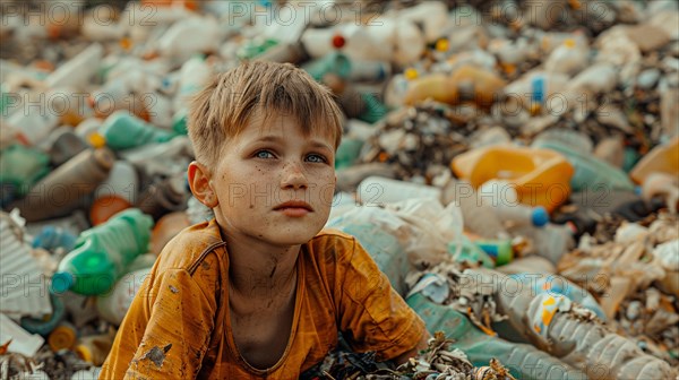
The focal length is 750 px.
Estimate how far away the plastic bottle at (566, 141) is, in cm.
390.8
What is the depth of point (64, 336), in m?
2.531
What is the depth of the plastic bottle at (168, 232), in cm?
299.0
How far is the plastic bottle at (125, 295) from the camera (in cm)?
261.5
